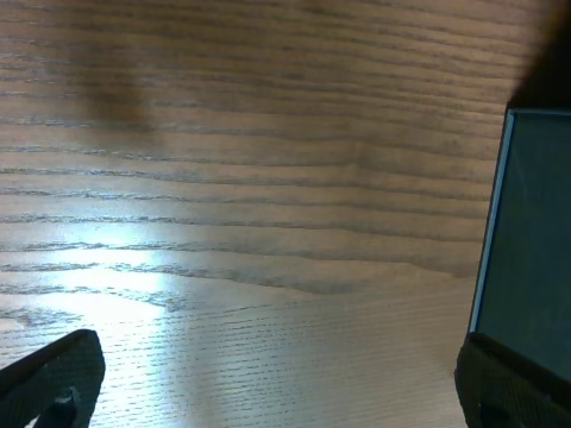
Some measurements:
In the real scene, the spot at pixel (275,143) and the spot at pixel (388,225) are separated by 7.6 cm, point to point.
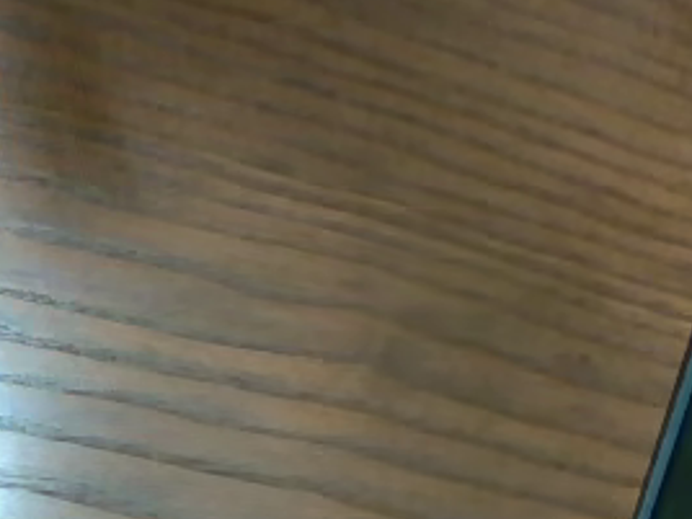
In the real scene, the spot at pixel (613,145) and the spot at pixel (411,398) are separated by 7.4 cm, point to point.
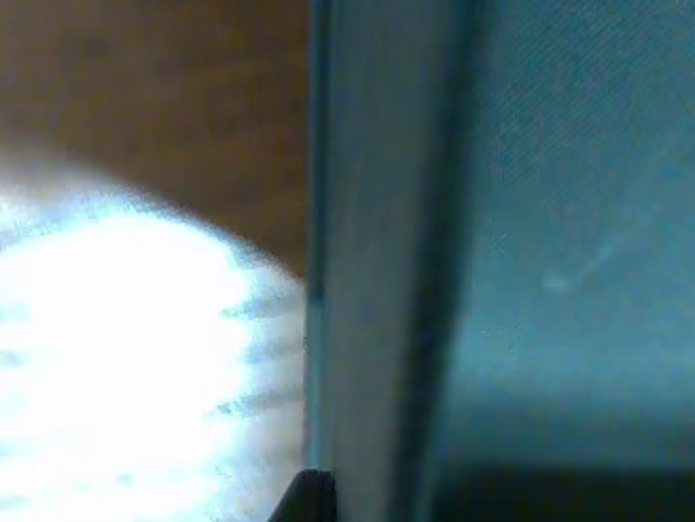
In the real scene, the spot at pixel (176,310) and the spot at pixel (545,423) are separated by 6.9 cm, point to point.
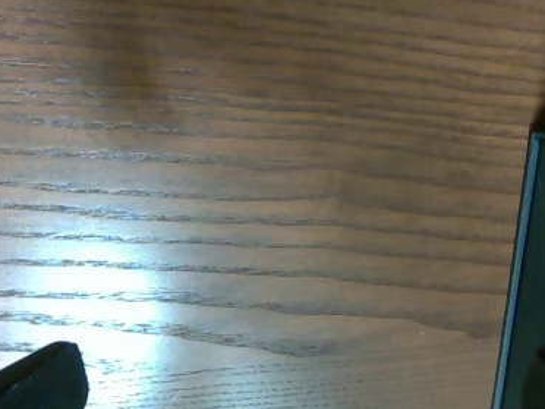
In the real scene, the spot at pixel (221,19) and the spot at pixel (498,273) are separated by 16.0 cm, point to point.
